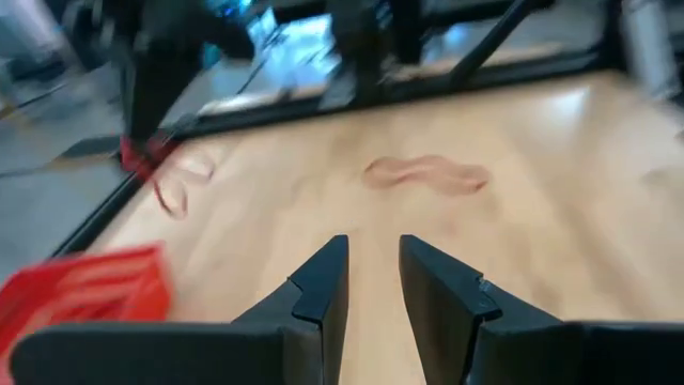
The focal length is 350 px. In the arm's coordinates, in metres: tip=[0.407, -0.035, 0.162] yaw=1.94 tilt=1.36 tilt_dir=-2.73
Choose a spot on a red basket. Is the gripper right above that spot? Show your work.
Red basket: at (103, 287)
Spot straight below the gripper: below the picture
Offset right in the picture ~ -0.276 m
Offset up in the picture ~ 0.150 m
Picture right, in the arm's axes = (cos(yaw), sin(yaw)) = (cos(1.94), sin(1.94)) = (-0.361, 0.933)
Picture up, in the arm's axes = (-sin(yaw), cos(yaw)) = (-0.933, -0.361)
Move = offset right * picture right + offset up * picture up = -0.276 * (-0.361, 0.933) + 0.150 * (-0.933, -0.361) = (-0.040, -0.312) m
Target = tip + move = (0.407, -0.035) + (-0.040, -0.312) = (0.367, -0.347) m
Length of the move = sqrt((-0.040)**2 + (-0.312)**2) = 0.315 m
Lined up (within 0.02 m)? 0.315 >= 0.02, so no
